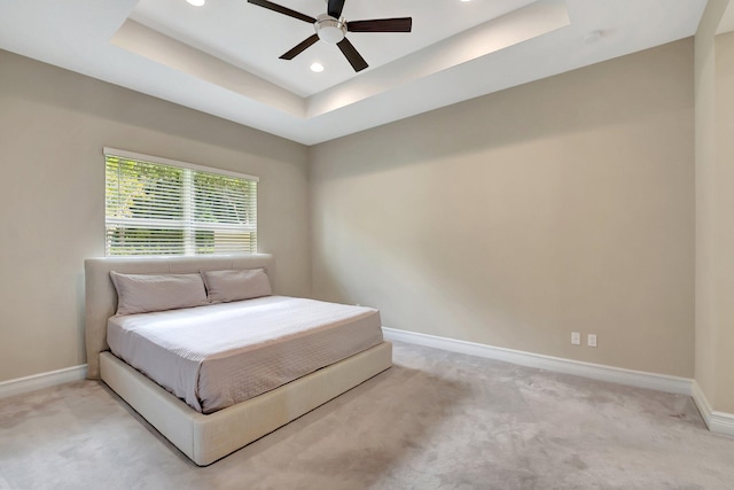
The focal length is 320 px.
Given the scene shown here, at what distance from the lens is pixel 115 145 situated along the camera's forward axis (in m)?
3.24

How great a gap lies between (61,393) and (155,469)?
168 centimetres

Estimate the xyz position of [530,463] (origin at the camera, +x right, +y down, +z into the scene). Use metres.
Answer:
(0.91, 1.22, 1.80)

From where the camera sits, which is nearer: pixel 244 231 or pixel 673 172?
pixel 673 172

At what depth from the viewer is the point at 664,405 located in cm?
240

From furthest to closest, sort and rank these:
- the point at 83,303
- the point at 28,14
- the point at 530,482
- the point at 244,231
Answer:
the point at 244,231, the point at 83,303, the point at 28,14, the point at 530,482

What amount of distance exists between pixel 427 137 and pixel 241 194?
256 centimetres

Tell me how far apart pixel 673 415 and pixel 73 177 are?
524 cm

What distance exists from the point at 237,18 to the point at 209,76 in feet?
2.40

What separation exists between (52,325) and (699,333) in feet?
17.5

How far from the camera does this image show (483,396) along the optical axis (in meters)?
2.60

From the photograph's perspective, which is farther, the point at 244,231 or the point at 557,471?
the point at 244,231

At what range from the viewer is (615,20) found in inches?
92.9

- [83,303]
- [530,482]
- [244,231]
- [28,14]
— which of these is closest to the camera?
[530,482]

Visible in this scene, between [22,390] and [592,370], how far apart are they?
488cm

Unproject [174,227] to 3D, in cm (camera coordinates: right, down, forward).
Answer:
(-222, -20, 373)

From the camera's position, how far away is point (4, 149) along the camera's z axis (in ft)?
8.70

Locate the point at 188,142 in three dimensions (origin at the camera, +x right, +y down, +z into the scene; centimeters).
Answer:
(-211, -121, 381)

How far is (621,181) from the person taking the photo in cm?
280

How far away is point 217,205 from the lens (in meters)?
4.13

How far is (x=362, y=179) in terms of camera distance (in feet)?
15.0

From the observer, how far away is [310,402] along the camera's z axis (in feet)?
7.67

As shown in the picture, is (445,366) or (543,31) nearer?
(543,31)
